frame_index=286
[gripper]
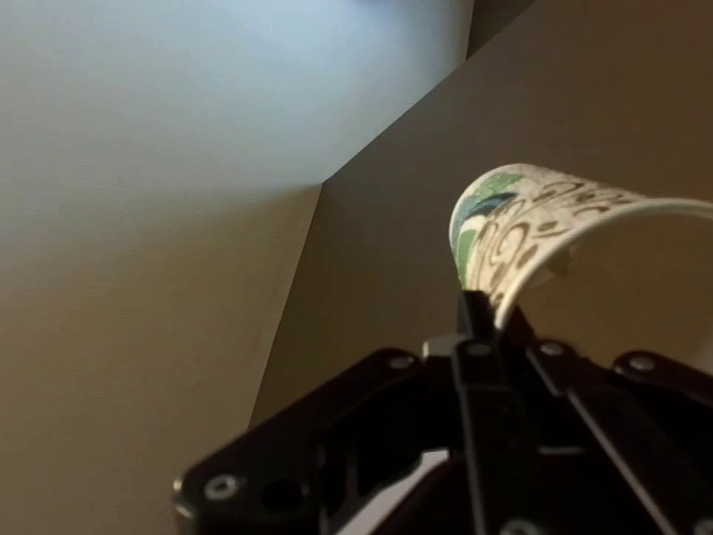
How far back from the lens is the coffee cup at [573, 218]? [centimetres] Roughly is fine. 16 centimetres
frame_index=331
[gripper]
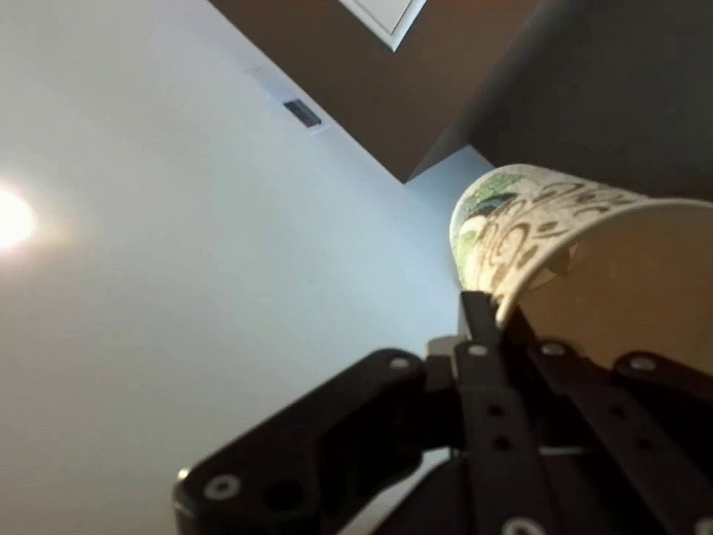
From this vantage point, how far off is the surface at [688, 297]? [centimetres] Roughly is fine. 19 centimetres
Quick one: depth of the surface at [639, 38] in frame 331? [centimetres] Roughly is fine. 227 centimetres
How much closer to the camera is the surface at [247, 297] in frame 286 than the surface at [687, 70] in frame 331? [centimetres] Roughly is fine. 93 centimetres
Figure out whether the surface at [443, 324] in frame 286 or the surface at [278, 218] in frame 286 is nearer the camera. The surface at [443, 324] in frame 286
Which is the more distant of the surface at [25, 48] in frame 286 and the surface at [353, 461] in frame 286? The surface at [25, 48] in frame 286
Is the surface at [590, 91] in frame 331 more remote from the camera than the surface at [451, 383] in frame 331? Yes
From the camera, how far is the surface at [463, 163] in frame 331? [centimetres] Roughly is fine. 295 centimetres
